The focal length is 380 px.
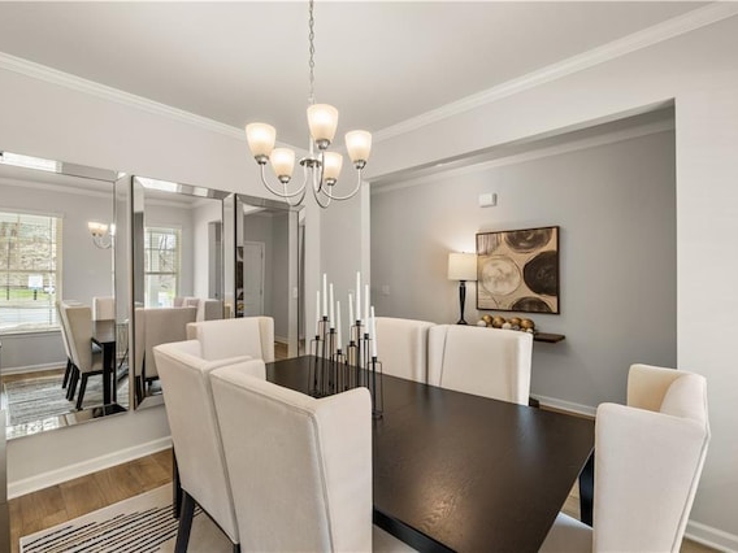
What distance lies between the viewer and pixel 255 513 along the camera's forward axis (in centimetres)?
108

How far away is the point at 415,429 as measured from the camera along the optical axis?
4.57ft

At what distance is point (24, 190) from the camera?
7.73 feet

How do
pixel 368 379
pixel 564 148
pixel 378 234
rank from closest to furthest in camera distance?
pixel 368 379, pixel 564 148, pixel 378 234

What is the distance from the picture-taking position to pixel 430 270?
15.1 feet

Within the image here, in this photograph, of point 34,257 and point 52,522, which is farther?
point 34,257

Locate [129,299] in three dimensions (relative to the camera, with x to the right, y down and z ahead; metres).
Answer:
(-1.69, 0.16, 2.70)

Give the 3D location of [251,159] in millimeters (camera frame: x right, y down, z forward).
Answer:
(-1057, -1062, 3427)

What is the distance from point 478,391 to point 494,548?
116 cm

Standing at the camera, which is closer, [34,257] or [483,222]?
[34,257]

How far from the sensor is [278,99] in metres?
2.75

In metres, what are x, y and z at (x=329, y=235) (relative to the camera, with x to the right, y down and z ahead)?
(-0.41, -0.43, 3.99)

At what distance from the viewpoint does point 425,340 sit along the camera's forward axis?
2169mm

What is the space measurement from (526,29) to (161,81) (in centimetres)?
226

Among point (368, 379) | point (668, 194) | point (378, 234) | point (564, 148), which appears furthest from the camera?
point (378, 234)

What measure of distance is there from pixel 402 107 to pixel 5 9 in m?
2.25

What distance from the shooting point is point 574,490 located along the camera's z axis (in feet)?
7.29

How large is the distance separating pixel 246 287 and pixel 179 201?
2.86 feet

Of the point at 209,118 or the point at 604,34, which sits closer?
the point at 604,34

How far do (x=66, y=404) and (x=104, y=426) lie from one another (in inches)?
11.5

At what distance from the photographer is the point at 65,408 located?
8.09 feet

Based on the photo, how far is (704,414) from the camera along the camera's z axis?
33.8 inches

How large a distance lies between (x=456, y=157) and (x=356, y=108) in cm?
86
